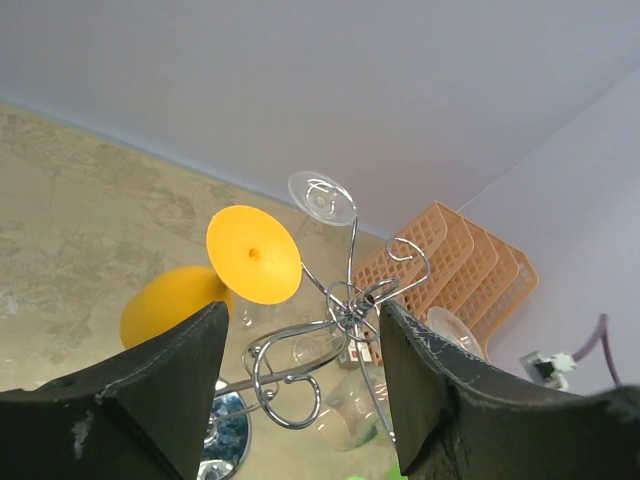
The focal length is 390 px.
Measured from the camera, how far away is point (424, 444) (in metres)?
0.09

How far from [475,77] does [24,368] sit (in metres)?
0.87

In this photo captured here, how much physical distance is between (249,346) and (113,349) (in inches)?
7.77

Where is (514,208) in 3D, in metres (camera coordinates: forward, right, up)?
(0.984, 0.482, 0.089)

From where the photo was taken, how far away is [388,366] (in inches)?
4.99

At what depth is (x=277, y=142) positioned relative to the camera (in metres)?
0.81

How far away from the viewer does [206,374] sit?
0.12 meters

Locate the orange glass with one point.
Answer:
(252, 253)

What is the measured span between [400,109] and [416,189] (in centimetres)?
26.1

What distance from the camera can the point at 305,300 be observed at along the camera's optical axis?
2.512 feet

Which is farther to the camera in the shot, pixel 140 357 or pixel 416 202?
pixel 416 202

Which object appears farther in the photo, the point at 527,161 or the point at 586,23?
the point at 527,161

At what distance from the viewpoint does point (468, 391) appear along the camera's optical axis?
0.07m

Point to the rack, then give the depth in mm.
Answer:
[340, 313], 320 mm

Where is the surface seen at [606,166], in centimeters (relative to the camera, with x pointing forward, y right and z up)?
(83.7, 61.3, 16.8)

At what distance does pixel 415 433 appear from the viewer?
9.3cm

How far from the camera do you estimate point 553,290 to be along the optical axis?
2.838 feet

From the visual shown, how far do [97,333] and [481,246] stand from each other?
0.70m

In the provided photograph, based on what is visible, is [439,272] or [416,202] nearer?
[439,272]
